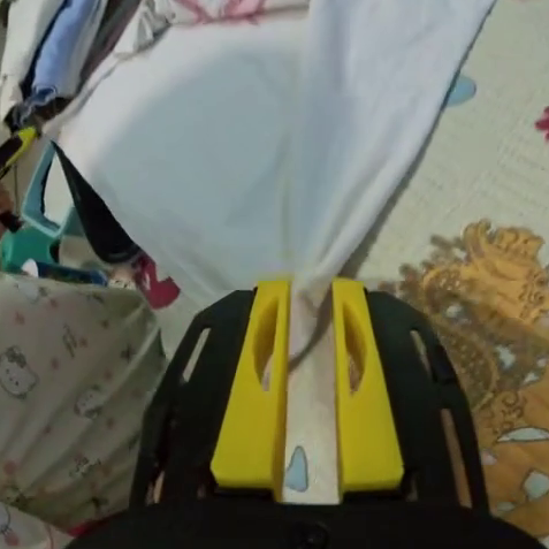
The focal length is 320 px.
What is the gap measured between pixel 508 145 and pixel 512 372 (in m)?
0.21

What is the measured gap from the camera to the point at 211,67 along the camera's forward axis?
0.46 meters

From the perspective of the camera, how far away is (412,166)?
0.957ft

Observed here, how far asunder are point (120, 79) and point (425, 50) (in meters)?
0.63

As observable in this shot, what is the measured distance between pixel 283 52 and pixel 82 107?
59.0 centimetres

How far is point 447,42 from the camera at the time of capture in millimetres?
290

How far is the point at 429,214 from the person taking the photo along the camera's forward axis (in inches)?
10.74

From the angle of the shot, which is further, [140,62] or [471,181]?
[140,62]

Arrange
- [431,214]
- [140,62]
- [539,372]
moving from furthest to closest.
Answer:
[140,62], [431,214], [539,372]

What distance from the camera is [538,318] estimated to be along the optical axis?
0.20 metres

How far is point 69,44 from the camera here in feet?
2.24

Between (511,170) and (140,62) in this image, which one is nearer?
(511,170)

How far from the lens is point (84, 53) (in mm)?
733

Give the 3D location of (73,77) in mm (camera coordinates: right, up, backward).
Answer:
(-576, 553, -723)

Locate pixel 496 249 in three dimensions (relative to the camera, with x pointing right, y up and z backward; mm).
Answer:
(188, 24, -234)

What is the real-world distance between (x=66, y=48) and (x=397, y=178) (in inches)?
38.59

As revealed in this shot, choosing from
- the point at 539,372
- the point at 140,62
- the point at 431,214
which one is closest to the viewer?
the point at 539,372

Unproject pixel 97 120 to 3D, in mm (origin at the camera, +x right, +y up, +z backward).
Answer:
(-392, 337, -611)

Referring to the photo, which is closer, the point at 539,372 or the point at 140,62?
the point at 539,372

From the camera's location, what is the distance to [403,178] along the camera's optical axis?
0.29 m

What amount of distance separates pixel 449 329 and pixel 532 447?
12.2 centimetres

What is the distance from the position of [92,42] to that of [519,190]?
43.74 inches

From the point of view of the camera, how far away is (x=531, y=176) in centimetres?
22.8
